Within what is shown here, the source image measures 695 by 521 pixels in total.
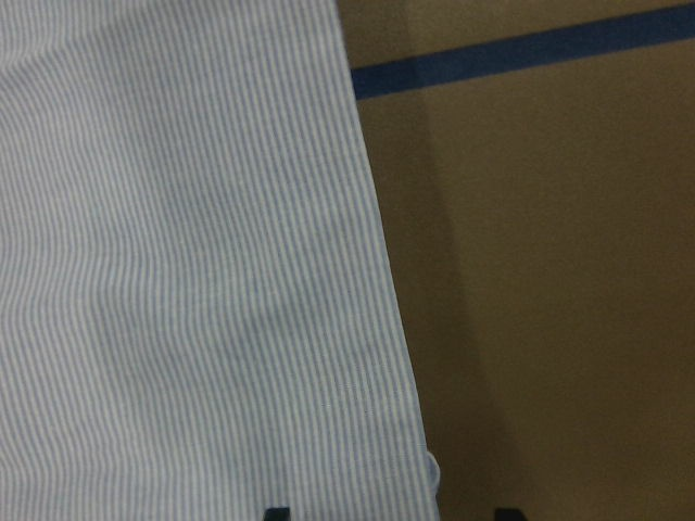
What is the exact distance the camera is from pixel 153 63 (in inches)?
6.58

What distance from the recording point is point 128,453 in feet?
0.599

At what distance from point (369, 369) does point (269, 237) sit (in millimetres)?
55

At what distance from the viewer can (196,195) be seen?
17.0 cm

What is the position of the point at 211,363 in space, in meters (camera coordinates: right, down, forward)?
(-0.048, 0.036, 0.174)

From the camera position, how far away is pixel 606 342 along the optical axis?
6.30 inches

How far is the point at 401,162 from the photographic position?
164 millimetres

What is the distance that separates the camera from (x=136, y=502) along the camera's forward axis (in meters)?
0.183

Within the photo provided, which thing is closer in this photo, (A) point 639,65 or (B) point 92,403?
(A) point 639,65

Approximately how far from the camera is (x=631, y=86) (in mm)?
151

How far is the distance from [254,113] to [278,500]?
0.130 meters

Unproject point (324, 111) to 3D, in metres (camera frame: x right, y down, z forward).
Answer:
(-0.008, -0.047, 0.161)

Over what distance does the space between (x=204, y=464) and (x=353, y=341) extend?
0.071m

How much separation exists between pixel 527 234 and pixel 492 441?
0.229ft

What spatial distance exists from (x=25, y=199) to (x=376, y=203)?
5.06 inches

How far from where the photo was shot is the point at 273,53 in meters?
0.161

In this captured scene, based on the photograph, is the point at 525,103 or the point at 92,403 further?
the point at 92,403

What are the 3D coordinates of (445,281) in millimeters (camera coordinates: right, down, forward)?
(32, 8, 166)

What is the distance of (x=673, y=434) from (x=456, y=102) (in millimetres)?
127

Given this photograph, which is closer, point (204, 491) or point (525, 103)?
point (525, 103)

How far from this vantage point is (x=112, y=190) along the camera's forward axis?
0.175 metres
